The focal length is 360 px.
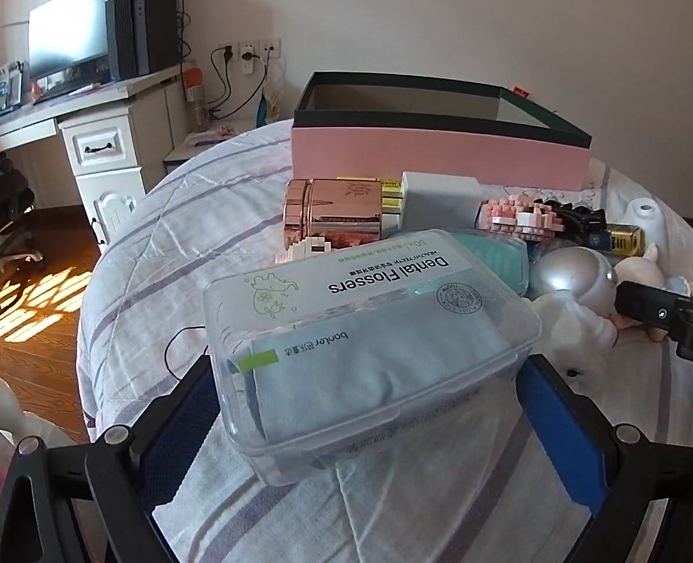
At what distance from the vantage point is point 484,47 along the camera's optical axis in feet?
3.86

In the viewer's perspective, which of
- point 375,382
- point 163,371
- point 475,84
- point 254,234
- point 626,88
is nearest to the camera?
point 375,382

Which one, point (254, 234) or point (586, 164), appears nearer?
point (254, 234)

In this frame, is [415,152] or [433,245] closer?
[433,245]

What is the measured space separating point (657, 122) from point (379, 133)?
214.0 cm

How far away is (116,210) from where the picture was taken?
1.01 m

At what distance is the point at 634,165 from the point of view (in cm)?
148.8

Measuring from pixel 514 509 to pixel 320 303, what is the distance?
0.10 metres

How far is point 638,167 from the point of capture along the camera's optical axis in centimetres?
149.3

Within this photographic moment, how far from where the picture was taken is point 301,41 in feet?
3.82

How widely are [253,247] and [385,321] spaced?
13.4cm

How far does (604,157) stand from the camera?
147.3 cm

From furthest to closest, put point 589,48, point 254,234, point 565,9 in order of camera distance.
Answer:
point 589,48, point 565,9, point 254,234

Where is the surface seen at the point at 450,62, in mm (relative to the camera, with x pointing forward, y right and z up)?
(1224, 413, 884)

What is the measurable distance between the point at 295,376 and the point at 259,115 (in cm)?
129.0

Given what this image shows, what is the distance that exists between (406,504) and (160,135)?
4.123 feet

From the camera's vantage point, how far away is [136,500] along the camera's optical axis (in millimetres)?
52

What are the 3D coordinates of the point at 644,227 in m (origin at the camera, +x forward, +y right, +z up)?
(0.171, 0.190, 0.031)

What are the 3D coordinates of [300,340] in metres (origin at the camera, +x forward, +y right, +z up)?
(0.095, -0.012, -0.016)

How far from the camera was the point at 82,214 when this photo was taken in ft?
5.25

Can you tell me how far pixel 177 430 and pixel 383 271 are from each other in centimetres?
7.7

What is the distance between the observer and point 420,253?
0.12 m

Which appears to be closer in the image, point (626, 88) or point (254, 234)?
point (254, 234)
